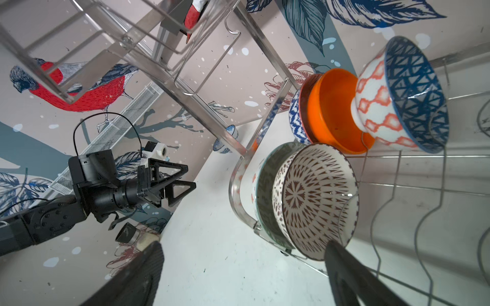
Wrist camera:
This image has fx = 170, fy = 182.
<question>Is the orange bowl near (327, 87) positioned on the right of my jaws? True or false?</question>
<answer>true</answer>
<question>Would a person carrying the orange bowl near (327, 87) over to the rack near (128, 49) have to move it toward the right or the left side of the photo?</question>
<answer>left</answer>
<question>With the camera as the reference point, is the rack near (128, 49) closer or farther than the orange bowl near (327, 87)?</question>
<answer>closer</answer>
